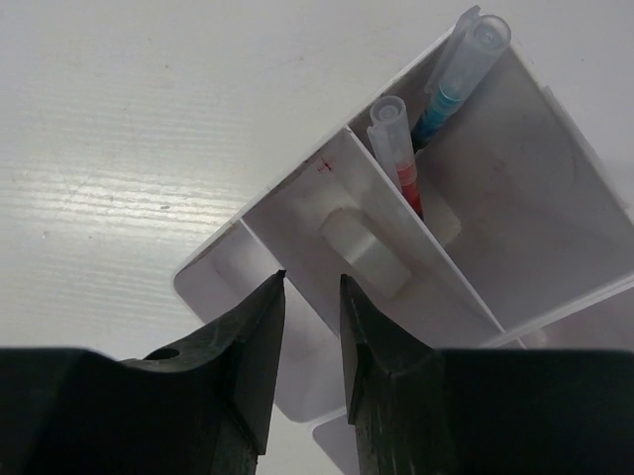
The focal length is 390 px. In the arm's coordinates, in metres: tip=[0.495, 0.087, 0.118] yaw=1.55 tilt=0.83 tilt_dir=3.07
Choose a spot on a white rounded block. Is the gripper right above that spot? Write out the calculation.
White rounded block: pixel (366, 253)
Going straight down, the gripper lands at: (309, 258)
Gap right in the picture ≈ 0.029 m
Gap up in the picture ≈ 0.007 m
Picture right, in the arm's axes = (cos(yaw), sin(yaw)) = (cos(1.55), sin(1.55)) = (0.021, 1.000)
Picture up, in the arm's axes = (-sin(yaw), cos(yaw)) = (-1.000, 0.021)
Move = gap right * picture right + gap up * picture up = 0.029 * (0.021, 1.000) + 0.007 * (-1.000, 0.021) = (-0.006, 0.029) m
Goal = tip + move = (0.495, 0.087) + (-0.006, 0.029) = (0.489, 0.116) m
Length of the move = sqrt((-0.006)^2 + 0.029^2) = 0.030 m
Lined up (within 0.02 m)? 0.030 >= 0.02, so no
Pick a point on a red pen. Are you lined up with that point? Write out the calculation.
Red pen: pixel (401, 163)
Going straight down, the gripper lands at: (309, 258)
Gap right in the picture ≈ 0.032 m
Gap up in the picture ≈ 0.045 m
Picture right, in the arm's axes = (cos(yaw), sin(yaw)) = (cos(1.55), sin(1.55)) = (0.021, 1.000)
Picture up, in the arm's axes = (-sin(yaw), cos(yaw)) = (-1.000, 0.021)
Move = gap right * picture right + gap up * picture up = 0.032 * (0.021, 1.000) + 0.045 * (-1.000, 0.021) = (-0.044, 0.033) m
Goal = tip + move = (0.495, 0.087) + (-0.044, 0.033) = (0.451, 0.120) m
Length of the move = sqrt((-0.044)^2 + 0.033^2) = 0.055 m
Lined up (within 0.02 m)? 0.055 >= 0.02, so no
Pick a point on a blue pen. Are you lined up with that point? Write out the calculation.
Blue pen: pixel (448, 74)
Going straight down, the gripper lands at: (309, 258)
Gap right in the picture ≈ 0.043 m
Gap up in the picture ≈ 0.070 m
Picture right, in the arm's axes = (cos(yaw), sin(yaw)) = (cos(1.55), sin(1.55)) = (0.021, 1.000)
Picture up, in the arm's axes = (-sin(yaw), cos(yaw)) = (-1.000, 0.021)
Move = gap right * picture right + gap up * picture up = 0.043 * (0.021, 1.000) + 0.070 * (-1.000, 0.021) = (-0.069, 0.044) m
Goal = tip + move = (0.495, 0.087) + (-0.069, 0.044) = (0.426, 0.131) m
Length of the move = sqrt((-0.069)^2 + 0.044^2) = 0.082 m
Lined up (within 0.02 m)? 0.082 >= 0.02, so no
